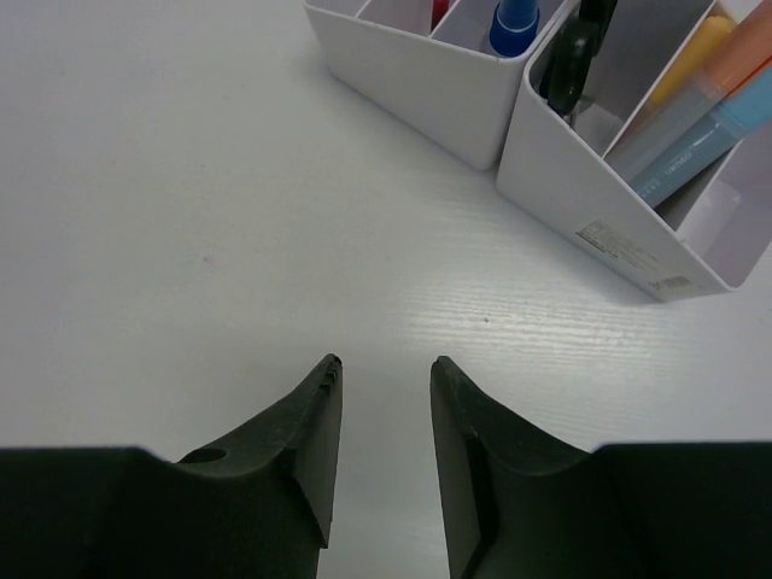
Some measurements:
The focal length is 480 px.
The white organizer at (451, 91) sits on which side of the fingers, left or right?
Right, no doubt.
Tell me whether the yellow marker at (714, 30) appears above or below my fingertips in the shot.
In the shot, the yellow marker at (714, 30) is above the fingertips.
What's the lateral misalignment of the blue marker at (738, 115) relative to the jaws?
Approximately 160 mm right.
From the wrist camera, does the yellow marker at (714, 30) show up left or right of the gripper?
My answer: right.
